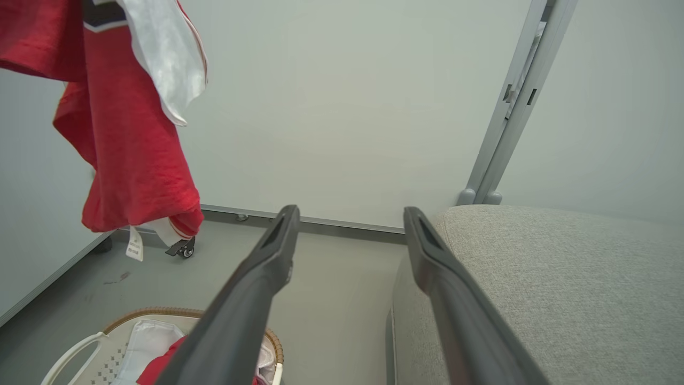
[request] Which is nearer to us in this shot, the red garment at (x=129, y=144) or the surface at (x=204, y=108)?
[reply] the red garment at (x=129, y=144)
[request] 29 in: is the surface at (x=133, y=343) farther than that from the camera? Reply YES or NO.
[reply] NO
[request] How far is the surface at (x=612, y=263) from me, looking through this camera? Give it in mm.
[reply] ~296 mm
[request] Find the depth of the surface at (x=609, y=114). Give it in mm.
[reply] ~561 mm
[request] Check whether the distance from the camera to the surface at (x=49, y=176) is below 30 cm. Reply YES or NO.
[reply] NO
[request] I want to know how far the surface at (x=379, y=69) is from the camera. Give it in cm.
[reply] ~56.9 cm
